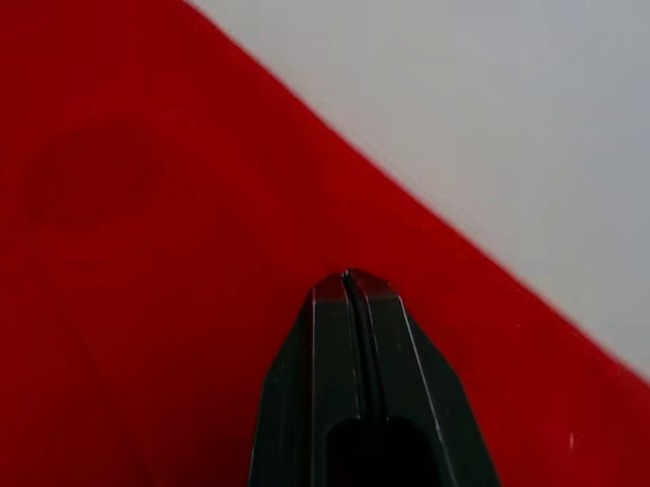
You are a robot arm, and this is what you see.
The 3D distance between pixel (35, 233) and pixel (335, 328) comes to 3.3 in.
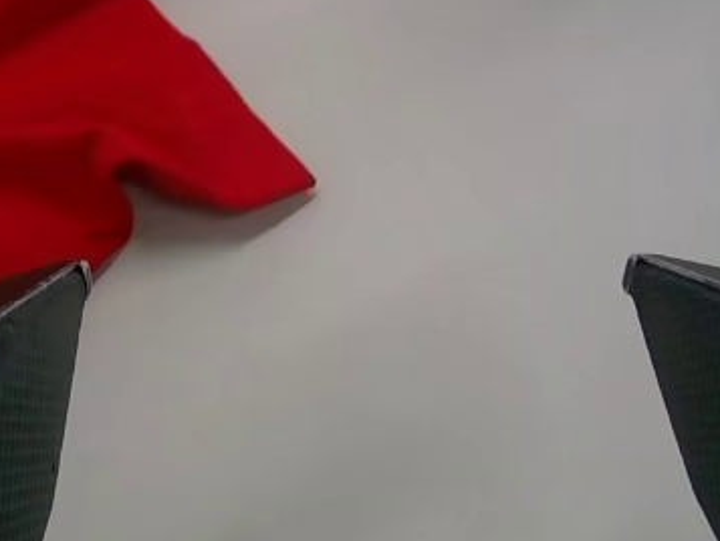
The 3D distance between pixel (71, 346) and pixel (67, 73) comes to 6.1 in.
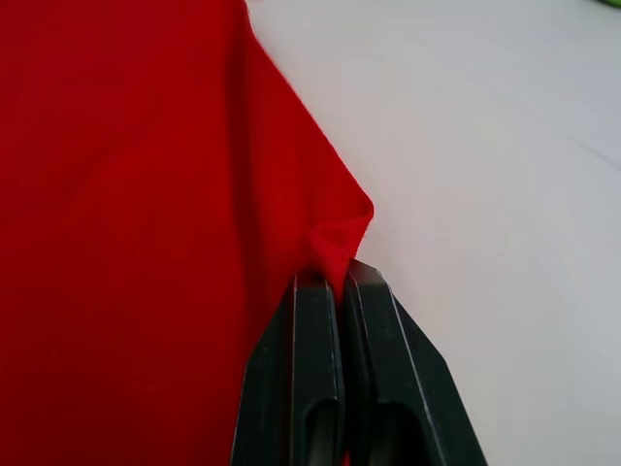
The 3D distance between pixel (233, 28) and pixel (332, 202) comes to 6.1 in.
